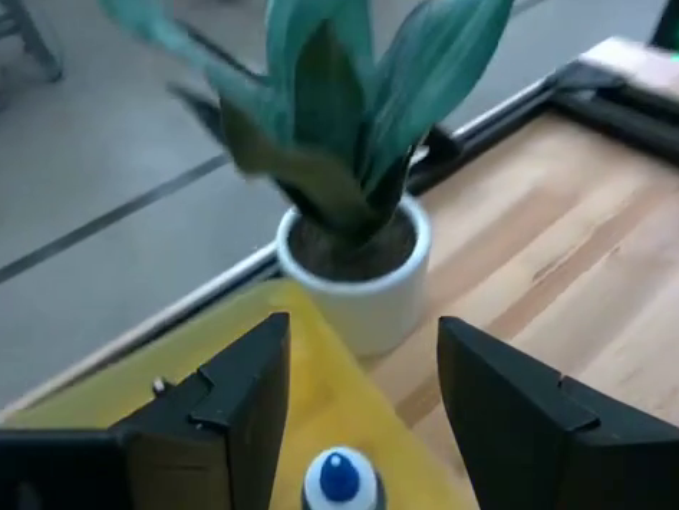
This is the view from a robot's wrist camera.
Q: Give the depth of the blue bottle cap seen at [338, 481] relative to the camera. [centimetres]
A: 16.7cm.
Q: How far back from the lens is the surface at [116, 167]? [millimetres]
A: 1732mm.
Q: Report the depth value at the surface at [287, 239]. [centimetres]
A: 28.9cm.
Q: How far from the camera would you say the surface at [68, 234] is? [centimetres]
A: 150.7cm.
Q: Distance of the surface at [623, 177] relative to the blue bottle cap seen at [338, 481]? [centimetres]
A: 38.4cm.
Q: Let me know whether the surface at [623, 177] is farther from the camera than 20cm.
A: Yes.
